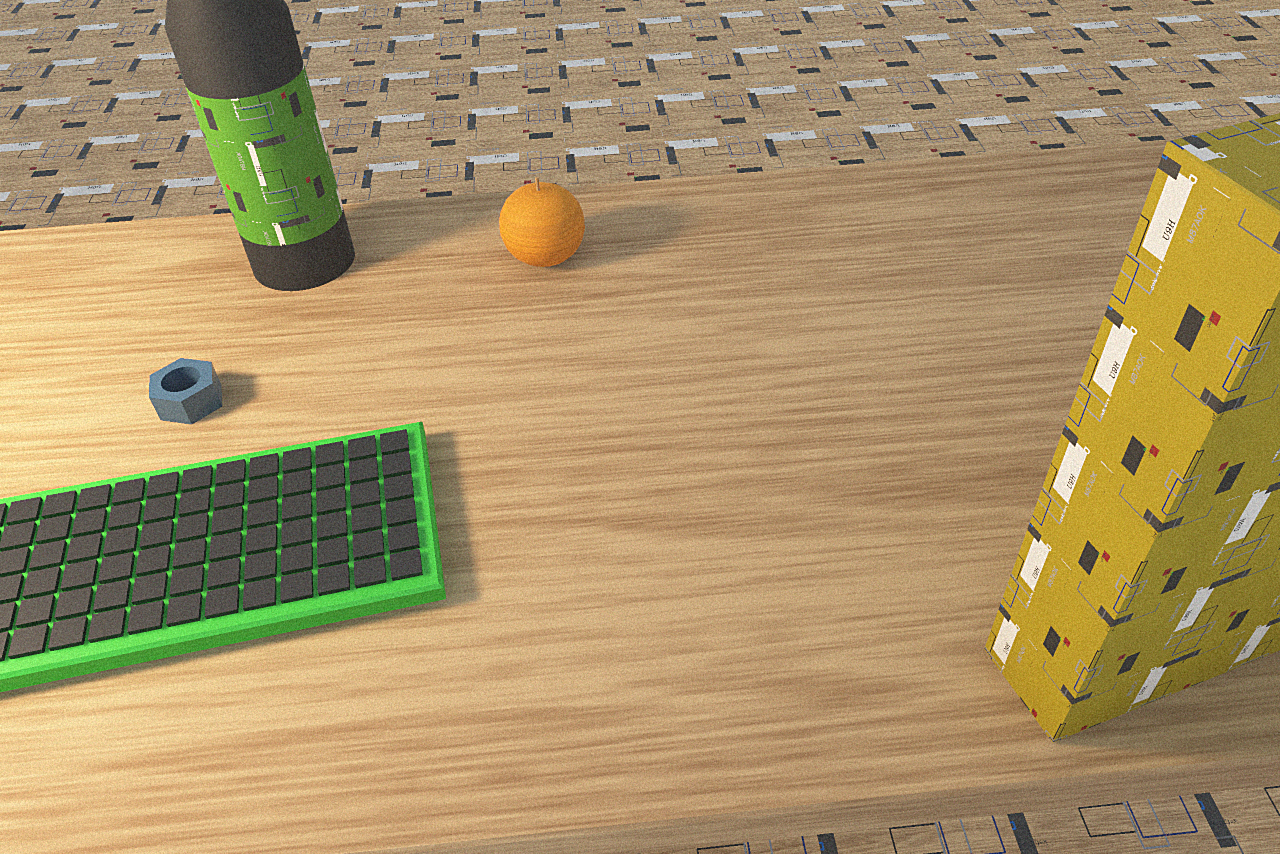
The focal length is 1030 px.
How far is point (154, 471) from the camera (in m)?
0.606
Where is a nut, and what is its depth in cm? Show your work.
Location: (185, 391)
Edge pixels: (154, 406), (216, 375)
Span in the image = sqrt((216 - 154)^2 + (406 - 375)^2) = 69 px
Actual span ≈ 4.1 cm
Depth = focal length * actual span / span in the image = 1030 * 4.1 / 69 = 61.2 cm
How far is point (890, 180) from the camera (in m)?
0.833
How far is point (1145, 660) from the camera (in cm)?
45.2
